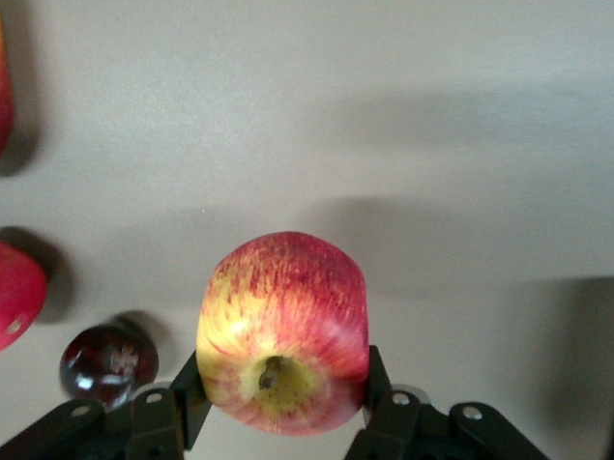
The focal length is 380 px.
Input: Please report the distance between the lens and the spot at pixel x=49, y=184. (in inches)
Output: 10.1 inches
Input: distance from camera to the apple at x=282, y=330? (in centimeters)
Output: 11.8 centimeters
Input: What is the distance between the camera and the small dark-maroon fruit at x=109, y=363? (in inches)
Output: 9.4 inches
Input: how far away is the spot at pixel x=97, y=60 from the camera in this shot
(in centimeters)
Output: 23.4 centimeters
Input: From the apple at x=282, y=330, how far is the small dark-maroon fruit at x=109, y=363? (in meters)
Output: 0.179 meters
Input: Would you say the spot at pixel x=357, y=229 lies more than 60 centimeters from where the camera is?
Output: no
